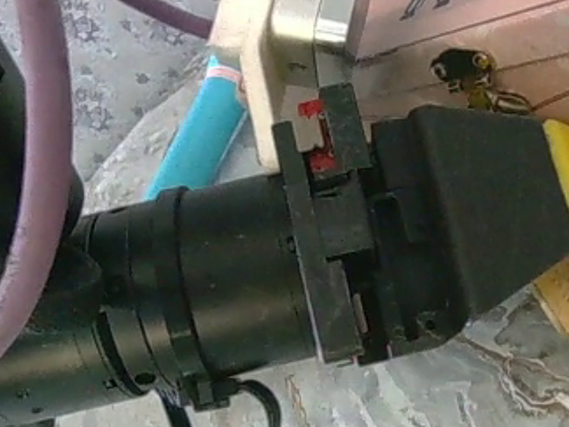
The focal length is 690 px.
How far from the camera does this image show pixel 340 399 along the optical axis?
267 millimetres

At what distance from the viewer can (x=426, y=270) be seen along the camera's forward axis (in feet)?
0.58

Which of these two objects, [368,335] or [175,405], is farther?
[175,405]

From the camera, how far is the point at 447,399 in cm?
23.1

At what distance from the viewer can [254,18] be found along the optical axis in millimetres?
193

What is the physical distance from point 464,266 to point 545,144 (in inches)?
1.58

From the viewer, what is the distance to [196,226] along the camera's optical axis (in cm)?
17.7

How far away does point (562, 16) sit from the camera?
6.88 inches

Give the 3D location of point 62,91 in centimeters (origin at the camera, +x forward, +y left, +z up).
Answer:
(12.2, 3.8, 2.1)

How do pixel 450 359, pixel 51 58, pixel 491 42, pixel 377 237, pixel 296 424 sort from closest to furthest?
1. pixel 51 58
2. pixel 377 237
3. pixel 491 42
4. pixel 450 359
5. pixel 296 424

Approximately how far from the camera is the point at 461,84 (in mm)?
212

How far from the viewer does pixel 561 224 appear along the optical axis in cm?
17.1

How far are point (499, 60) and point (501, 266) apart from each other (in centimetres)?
6.5

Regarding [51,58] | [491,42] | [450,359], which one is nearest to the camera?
[51,58]

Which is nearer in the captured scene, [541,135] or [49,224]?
[49,224]

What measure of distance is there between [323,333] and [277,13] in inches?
3.70

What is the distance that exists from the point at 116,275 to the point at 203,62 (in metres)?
0.50

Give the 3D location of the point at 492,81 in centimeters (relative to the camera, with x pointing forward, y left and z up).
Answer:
(20.5, -6.4, 4.0)

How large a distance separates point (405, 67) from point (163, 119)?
0.43 metres

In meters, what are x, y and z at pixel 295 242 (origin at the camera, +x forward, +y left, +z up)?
(0.170, -0.003, -0.007)

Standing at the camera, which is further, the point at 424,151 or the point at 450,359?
the point at 450,359

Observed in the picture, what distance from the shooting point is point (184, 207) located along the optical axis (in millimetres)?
183

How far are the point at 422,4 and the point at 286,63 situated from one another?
0.06 m
